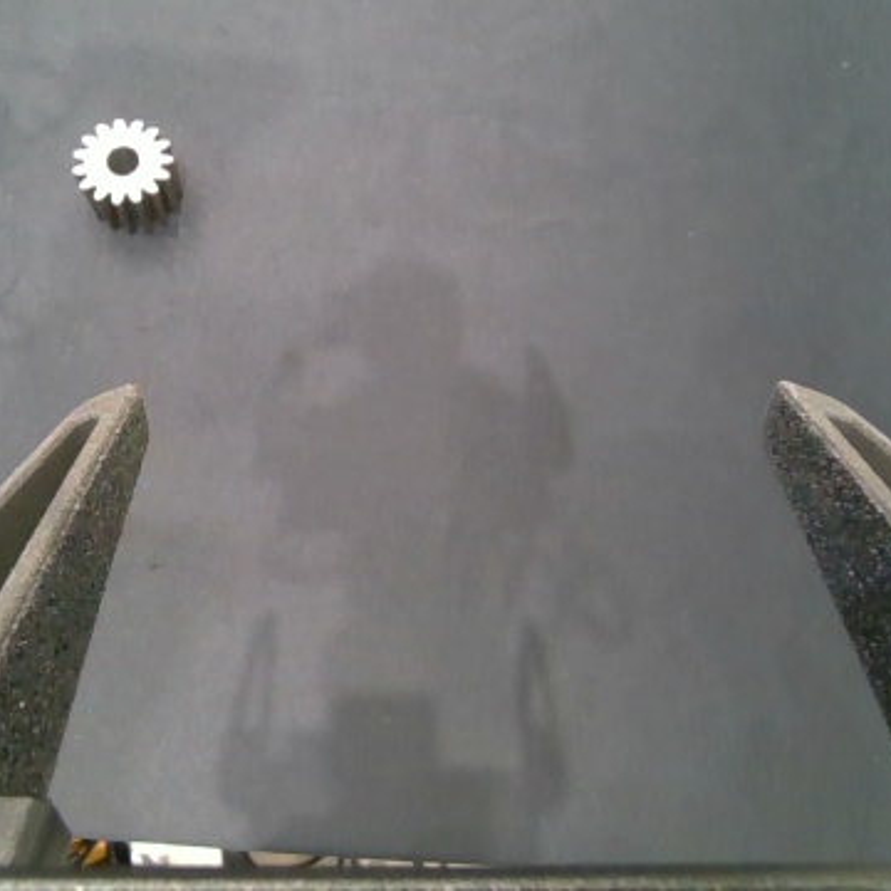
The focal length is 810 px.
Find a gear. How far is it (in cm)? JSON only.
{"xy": [127, 169], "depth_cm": 35.6}
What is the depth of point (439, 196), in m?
0.379
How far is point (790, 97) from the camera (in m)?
0.403
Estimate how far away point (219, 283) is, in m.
0.362
